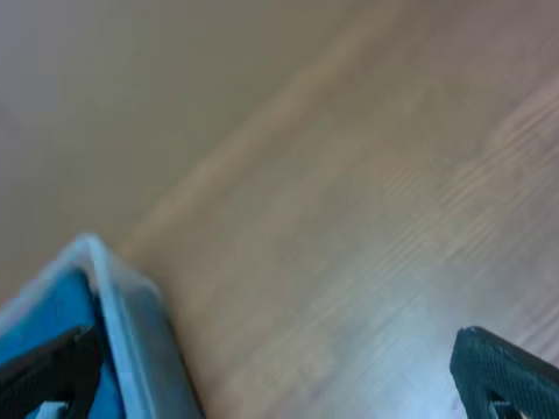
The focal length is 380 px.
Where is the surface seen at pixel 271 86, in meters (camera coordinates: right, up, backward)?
(-0.013, 0.224, -0.689)

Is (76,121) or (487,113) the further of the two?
(76,121)

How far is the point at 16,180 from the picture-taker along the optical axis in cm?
56.9

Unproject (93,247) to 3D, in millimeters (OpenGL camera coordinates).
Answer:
(-249, -51, -505)

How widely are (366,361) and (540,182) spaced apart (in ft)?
0.867

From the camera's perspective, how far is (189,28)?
57.4 cm

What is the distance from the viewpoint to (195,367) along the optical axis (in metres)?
0.488

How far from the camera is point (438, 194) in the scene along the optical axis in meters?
0.449

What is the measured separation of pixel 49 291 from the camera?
499 mm

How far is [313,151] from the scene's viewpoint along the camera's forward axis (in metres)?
0.592

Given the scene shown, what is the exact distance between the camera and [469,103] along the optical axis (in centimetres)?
49.6

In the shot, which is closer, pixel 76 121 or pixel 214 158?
pixel 76 121

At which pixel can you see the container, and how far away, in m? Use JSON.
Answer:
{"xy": [135, 320], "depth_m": 0.436}

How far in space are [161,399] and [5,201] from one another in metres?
0.414

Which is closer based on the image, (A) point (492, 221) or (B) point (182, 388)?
(A) point (492, 221)

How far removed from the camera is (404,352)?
1.233 ft

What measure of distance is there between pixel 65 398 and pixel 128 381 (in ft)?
1.021

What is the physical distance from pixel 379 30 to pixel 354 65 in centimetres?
8.8
